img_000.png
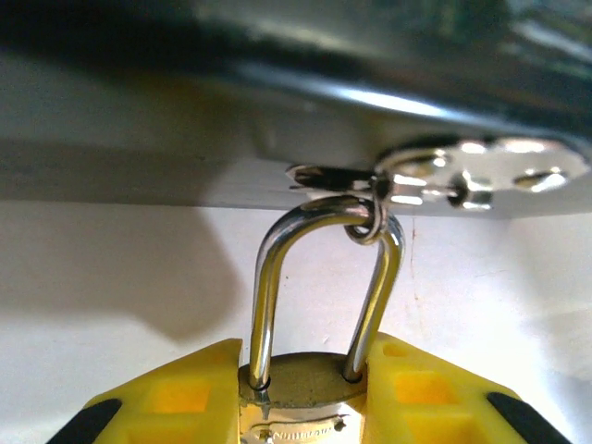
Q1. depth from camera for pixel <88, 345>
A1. Somewhere near 9.1cm.

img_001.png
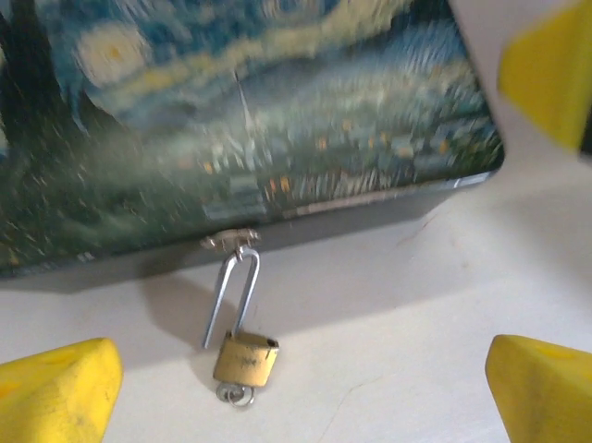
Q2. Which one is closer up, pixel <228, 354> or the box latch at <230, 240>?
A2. The box latch at <230, 240>, by the look of it.

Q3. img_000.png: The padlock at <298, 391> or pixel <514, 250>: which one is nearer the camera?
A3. Should be the padlock at <298, 391>.

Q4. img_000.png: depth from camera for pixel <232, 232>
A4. 10.7cm, roughly.

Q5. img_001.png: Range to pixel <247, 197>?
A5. 14.4cm from the camera.

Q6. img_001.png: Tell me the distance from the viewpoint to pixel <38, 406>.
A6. The depth is 6.7cm.

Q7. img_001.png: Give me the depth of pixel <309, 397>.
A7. It's roughly 20.7cm from the lens.

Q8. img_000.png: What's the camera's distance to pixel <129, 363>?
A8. That's 9.4cm.

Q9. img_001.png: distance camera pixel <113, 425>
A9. Close to 20.2cm.

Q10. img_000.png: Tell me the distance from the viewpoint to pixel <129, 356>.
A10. Depth: 9.5cm.

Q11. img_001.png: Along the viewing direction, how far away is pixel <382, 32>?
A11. It's about 16.2cm away.

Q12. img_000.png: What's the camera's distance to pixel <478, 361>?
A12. The camera is 14.4cm from pixel <478, 361>.

